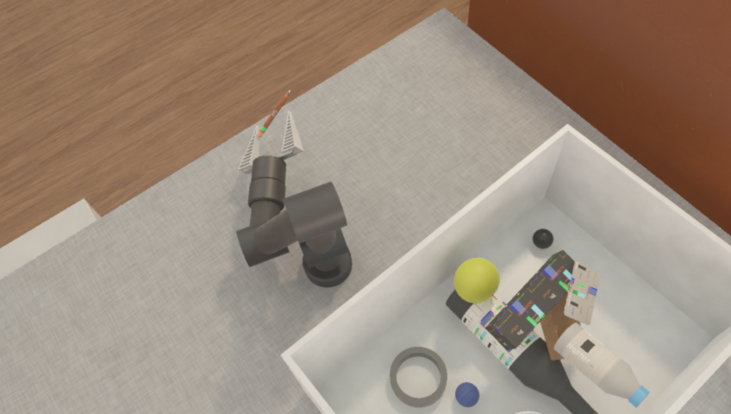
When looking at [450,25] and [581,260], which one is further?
[450,25]

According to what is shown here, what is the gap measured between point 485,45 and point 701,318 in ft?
2.447

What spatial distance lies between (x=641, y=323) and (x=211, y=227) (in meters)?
0.827

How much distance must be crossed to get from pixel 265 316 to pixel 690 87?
0.906 m

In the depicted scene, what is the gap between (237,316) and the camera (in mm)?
1120

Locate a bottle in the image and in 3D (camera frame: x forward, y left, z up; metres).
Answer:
(600, 364), at (0.866, -0.337, -0.226)

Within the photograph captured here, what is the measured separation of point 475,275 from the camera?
37.91 inches

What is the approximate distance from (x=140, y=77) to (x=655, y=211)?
2015 millimetres

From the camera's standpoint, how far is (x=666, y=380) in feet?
3.298

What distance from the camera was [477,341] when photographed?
1.061 metres

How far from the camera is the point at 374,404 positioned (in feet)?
3.348

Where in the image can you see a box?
(533, 302)

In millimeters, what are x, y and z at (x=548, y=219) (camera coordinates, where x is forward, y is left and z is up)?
(1171, -355, -24)

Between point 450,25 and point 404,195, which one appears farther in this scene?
point 450,25

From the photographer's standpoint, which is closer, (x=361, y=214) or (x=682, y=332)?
(x=682, y=332)

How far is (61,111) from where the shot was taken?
2.309 m

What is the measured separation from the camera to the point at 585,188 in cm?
106.8

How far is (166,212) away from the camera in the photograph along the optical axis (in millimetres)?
1245

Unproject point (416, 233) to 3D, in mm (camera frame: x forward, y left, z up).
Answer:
(1180, -100, -51)

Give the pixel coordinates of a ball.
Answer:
[467,394]
